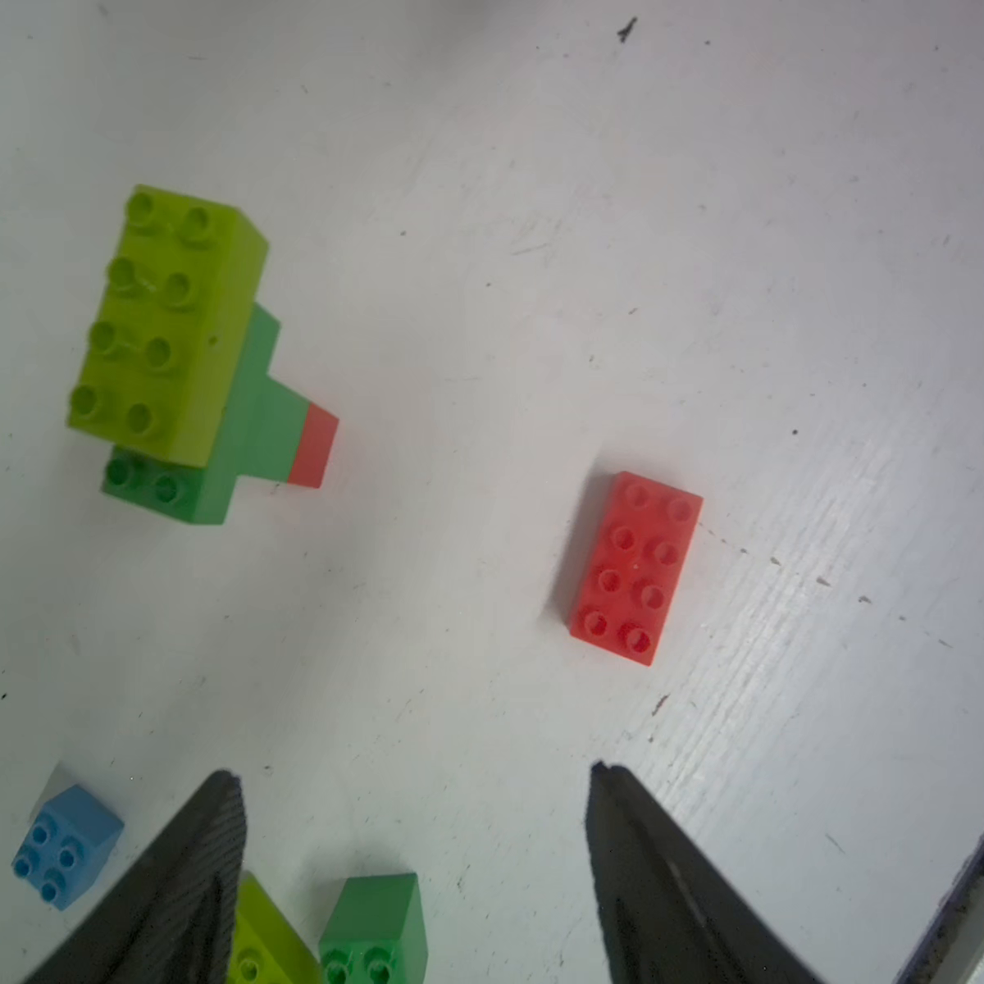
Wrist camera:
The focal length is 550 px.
[INFO] TCP lateral offset to the lime oblong brick at <166, 336>: 7cm left
[INFO] remaining stroke from the jaw tips to the green square brick at <374, 937>: 5cm
[INFO] left-right and up-down from the tool axis to the small blue square brick at <73, 835>: 15cm left / 15cm down
[INFO] left or right from the fingertips to the green square brick at <374, 937>: Left
[INFO] the red oblong studded plastic brick at <653, 514> z-depth: 21cm
[INFO] Up/down to aim the fingers at the lime oblong brick at <166, 336> (camera frame): Up
